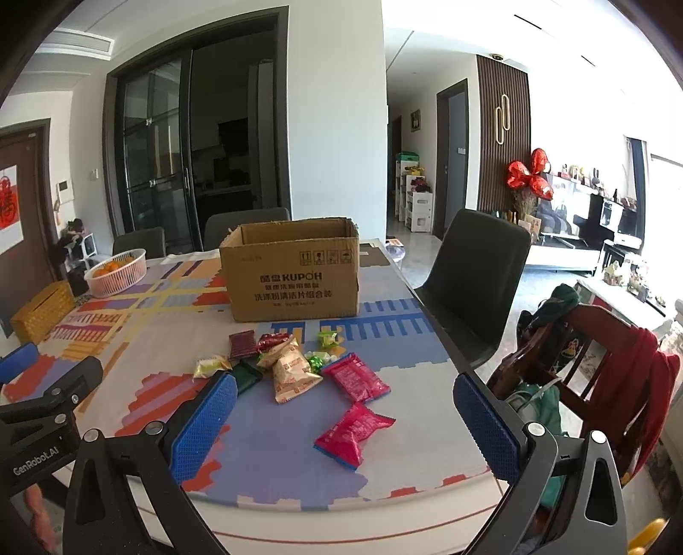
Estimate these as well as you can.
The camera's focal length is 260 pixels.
Operator: Depth estimate for the tan packet seen at (292,374), please.
Robot: About 1.0 feet.
Operator: I'd like the distance from the camera to the open cardboard box seen at (292,273).
Robot: About 1.4 feet.
Operator: What's the range from the camera to pixel (404,121)?
Robot: About 13.4 feet.
Operator: What distance is there between the tan packet seen at (292,374) and the open cardboard box seen at (292,273)?
Robot: About 0.6 feet.
